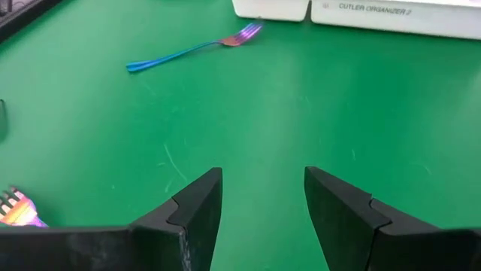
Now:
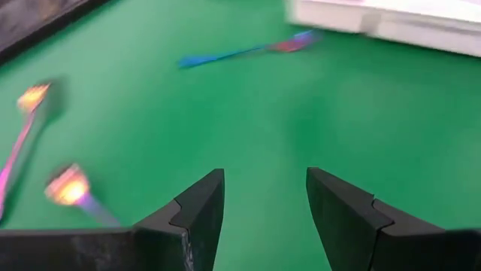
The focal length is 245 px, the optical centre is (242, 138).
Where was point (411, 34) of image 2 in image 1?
[350, 17]
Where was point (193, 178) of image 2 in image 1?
[152, 183]
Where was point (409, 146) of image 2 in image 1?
[356, 123]
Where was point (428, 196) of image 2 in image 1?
[374, 168]
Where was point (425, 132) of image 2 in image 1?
[369, 108]
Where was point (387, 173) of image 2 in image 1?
[337, 152]
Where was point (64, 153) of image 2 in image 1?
[12, 178]
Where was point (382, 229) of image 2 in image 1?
on the gripper
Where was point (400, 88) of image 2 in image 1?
[344, 69]
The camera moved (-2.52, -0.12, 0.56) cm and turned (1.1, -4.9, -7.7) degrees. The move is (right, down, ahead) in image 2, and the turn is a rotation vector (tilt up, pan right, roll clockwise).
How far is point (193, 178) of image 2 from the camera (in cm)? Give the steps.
Match in image 1: (152, 183)
Lens distortion: small
Without the rotation = (152, 183) rotated by (-1.1, 4.9, 7.7) degrees = (169, 176)
Parallax in x = 169 - 193 = -24 px
Pixels from centre = 169 - 242 = -73 px
Depth = (focal length * move right - pixels from centre * move ahead) / parallax = (245 * (-2.52) - (-73) * 0.56) / (-24) = (-617.4 - (-40.88)) / (-24) = -576.52 / (-24) = 24.0 cm
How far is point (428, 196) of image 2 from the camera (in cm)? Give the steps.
Match in image 1: (374, 168)
Lens distortion: small
Without the rotation = (374, 168) rotated by (-1.1, 4.9, 7.7) degrees = (397, 194)
Parallax in x = 397 - 428 = -31 px
Pixels from centre = 397 - 242 = 155 px
Depth = (focal length * move right - pixels from centre * move ahead) / parallax = (245 * (-2.52) - 155 * 0.56) / (-31) = (-617.4 - 86.8) / (-31) = -704.2 / (-31) = 22.7 cm
